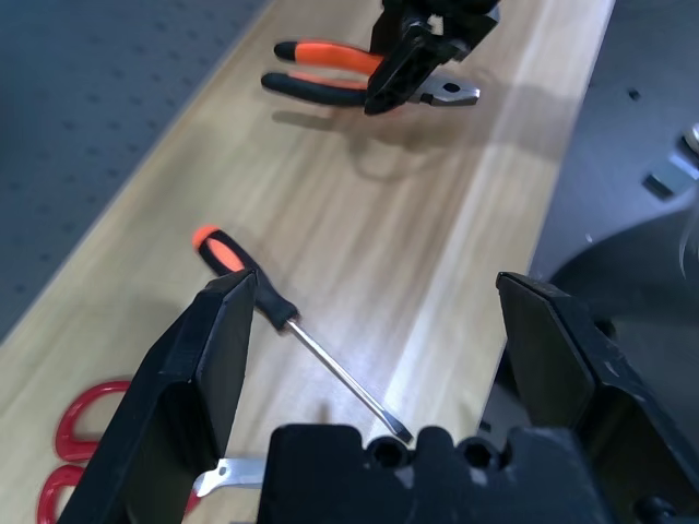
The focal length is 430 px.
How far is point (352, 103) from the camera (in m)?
0.30
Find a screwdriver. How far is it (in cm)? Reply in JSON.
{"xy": [222, 253], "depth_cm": 26.5}
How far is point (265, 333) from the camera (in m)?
0.27
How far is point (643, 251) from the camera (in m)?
0.36
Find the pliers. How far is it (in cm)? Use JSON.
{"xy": [442, 90], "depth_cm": 30.6}
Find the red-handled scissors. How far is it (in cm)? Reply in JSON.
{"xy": [71, 448], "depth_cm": 24.0}
